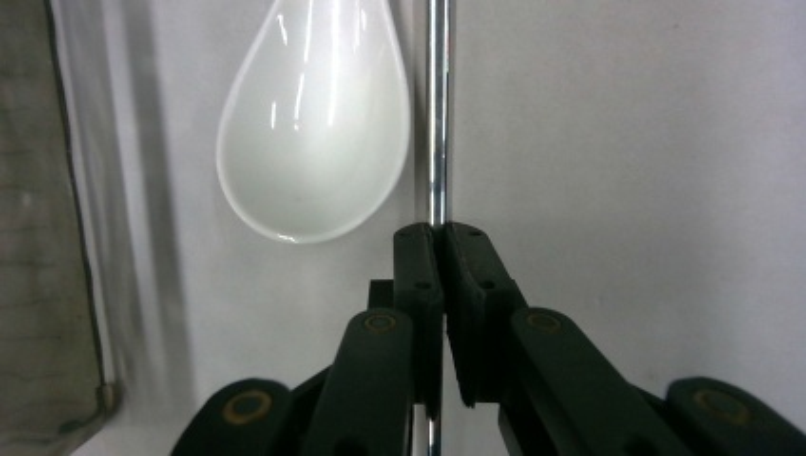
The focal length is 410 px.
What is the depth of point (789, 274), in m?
0.106
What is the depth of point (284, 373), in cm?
11.6
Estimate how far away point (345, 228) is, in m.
0.105
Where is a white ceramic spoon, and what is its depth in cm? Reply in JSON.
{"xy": [314, 126], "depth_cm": 10.7}
